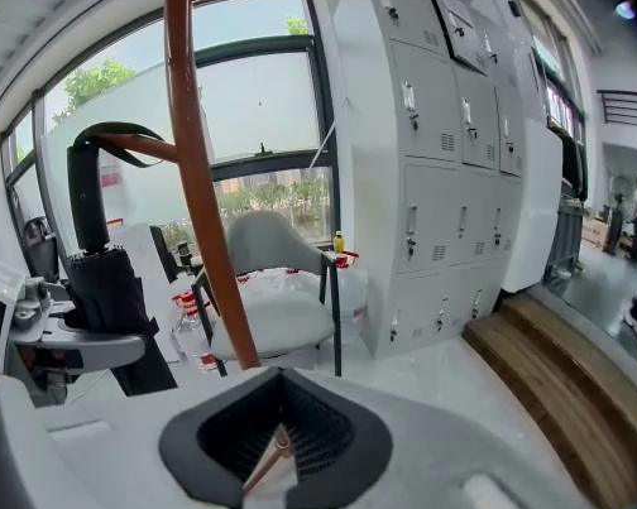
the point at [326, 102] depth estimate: 1087 mm.
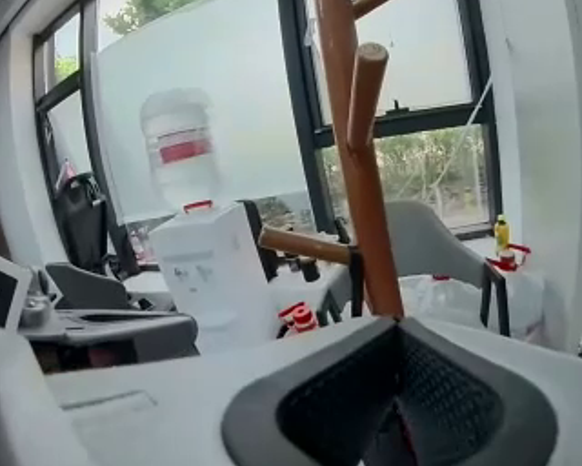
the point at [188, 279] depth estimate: 1112 mm.
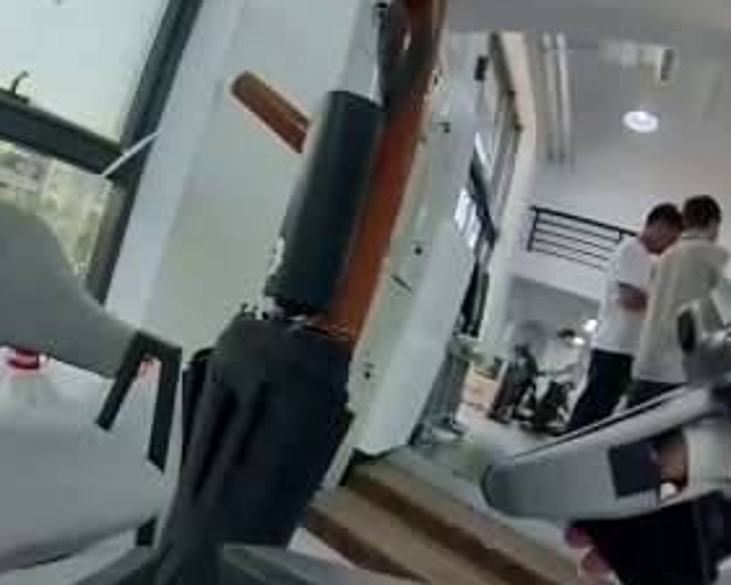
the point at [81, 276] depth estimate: 1085 mm.
